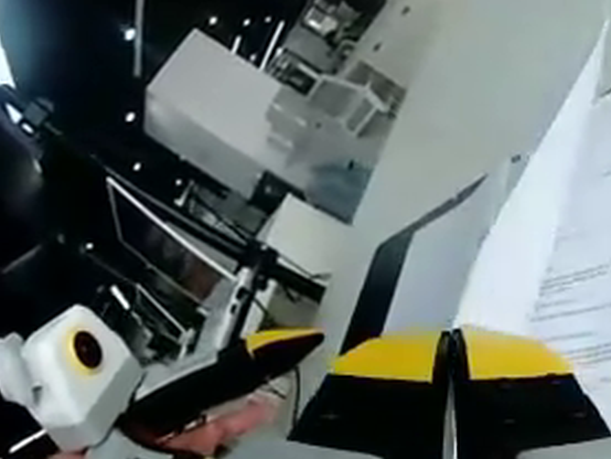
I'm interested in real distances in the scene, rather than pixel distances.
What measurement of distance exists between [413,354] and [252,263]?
0.666 m

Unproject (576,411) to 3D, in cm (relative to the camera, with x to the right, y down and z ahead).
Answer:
(4.5, 3.6, 7.0)

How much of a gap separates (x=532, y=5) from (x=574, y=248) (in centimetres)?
40.9

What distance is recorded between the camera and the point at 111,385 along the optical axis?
25.6 cm

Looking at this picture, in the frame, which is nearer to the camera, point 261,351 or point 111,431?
point 111,431

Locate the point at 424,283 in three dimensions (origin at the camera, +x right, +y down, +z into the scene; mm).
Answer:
(108, 52, 422)

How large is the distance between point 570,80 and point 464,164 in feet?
0.530

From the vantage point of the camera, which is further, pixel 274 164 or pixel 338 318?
pixel 274 164

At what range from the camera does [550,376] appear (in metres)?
0.083

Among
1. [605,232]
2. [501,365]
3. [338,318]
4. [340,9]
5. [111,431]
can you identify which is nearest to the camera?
[501,365]

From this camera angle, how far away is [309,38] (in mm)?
4887

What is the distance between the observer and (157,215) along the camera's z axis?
0.678 metres

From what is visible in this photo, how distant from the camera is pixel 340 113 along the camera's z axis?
352.7 centimetres

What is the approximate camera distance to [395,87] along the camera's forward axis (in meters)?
3.181

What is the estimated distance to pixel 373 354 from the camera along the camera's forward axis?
0.326 ft

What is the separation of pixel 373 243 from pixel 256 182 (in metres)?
4.199

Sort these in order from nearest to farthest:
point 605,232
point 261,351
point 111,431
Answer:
point 605,232 → point 111,431 → point 261,351

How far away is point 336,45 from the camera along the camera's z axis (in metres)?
4.794

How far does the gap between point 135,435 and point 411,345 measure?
22.4cm

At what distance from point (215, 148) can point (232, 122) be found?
32.9 cm

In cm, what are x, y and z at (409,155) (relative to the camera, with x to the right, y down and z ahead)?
(15.6, -11.1, 68.4)

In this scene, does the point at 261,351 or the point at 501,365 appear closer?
the point at 501,365

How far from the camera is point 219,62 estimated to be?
482.3cm
